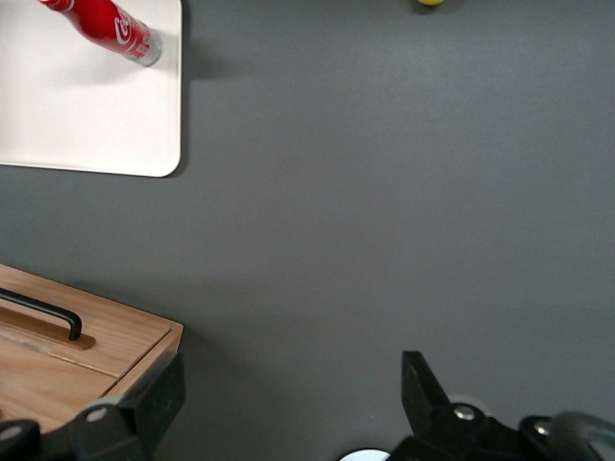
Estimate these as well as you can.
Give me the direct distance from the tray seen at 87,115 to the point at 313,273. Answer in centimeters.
Roughly 40.8 centimeters.
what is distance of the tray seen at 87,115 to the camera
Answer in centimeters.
Roughly 53.9 centimeters.
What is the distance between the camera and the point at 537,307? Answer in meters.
Roughly 0.574 meters.
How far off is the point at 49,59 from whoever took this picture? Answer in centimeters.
Roughly 52.7 centimeters.
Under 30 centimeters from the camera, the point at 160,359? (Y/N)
Y.
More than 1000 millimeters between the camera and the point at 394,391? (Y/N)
N.
